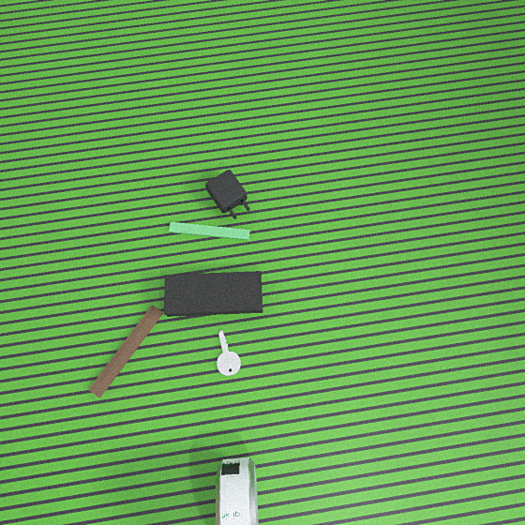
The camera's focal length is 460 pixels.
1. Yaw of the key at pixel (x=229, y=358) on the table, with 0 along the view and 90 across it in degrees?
32
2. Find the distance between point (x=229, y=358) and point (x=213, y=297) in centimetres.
7.0
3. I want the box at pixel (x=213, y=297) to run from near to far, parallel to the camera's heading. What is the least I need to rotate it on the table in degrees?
89
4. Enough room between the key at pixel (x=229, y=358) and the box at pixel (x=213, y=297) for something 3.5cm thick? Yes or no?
No.
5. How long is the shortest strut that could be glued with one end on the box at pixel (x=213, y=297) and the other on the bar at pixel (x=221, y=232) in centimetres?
4.4
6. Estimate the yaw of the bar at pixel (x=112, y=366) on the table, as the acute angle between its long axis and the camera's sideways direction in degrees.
56
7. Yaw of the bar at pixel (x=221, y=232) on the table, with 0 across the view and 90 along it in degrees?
6
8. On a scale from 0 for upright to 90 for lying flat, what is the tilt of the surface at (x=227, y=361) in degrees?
90
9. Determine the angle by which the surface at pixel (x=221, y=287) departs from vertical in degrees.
90
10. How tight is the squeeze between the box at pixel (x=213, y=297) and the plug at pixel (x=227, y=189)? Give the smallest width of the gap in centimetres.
6.8
